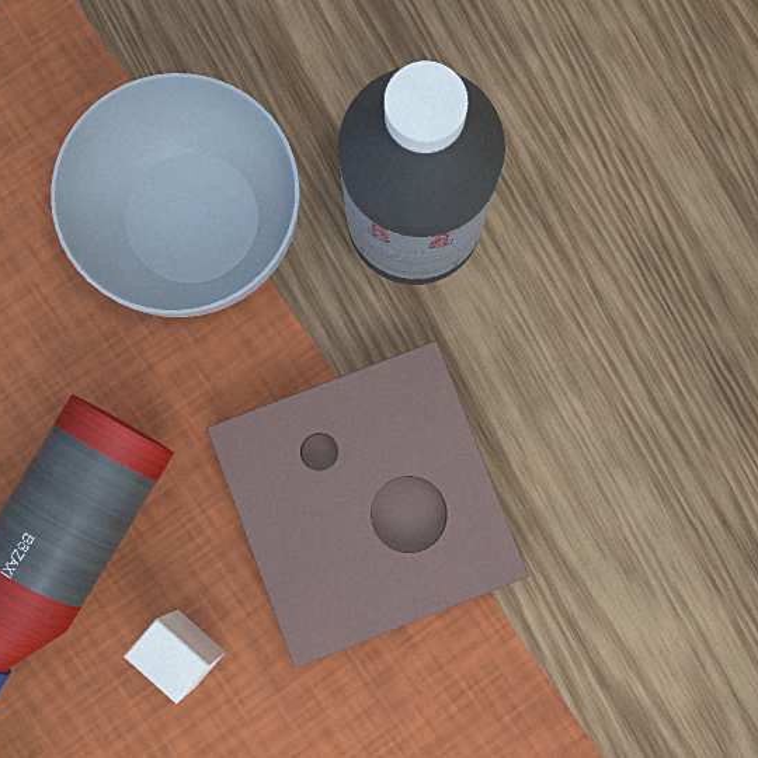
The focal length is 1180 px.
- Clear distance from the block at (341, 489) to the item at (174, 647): 3.0 cm
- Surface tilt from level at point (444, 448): 0 deg
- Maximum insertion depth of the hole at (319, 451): 1.2 cm
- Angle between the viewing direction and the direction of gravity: 7 deg
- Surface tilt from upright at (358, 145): 32 deg
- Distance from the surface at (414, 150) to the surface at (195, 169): 18.7 cm
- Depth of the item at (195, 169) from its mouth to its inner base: 4.6 cm
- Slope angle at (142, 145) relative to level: 49 deg
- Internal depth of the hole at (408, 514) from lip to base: 1.3 cm
